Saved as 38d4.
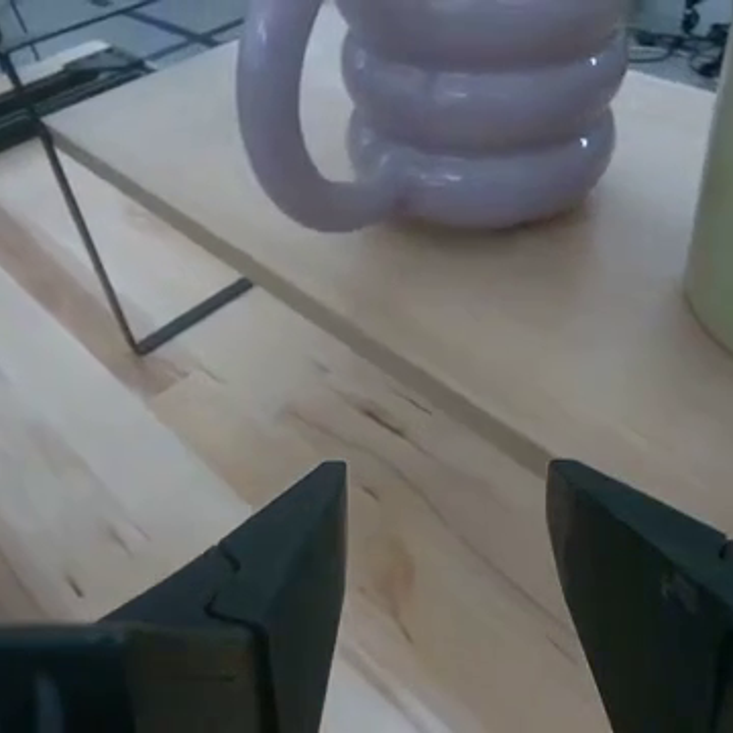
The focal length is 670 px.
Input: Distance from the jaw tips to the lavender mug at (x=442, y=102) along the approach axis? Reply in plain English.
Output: Something like 10.3 centimeters.
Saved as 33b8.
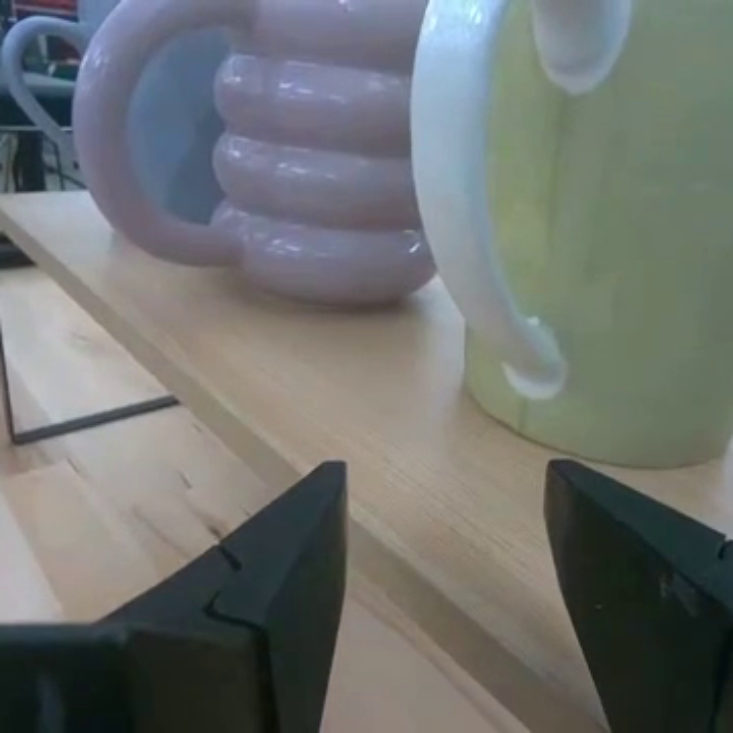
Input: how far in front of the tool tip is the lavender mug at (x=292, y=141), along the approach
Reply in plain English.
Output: Approximately 13.0 centimeters.
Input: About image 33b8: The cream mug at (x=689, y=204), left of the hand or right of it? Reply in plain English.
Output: The answer is right.
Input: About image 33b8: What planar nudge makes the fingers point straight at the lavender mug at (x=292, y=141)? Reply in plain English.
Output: 4.0 centimeters left and 4.9 centimeters up, roughly.
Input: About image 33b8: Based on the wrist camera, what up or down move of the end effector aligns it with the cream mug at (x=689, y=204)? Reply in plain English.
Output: Around 4.0 centimeters up, I think.
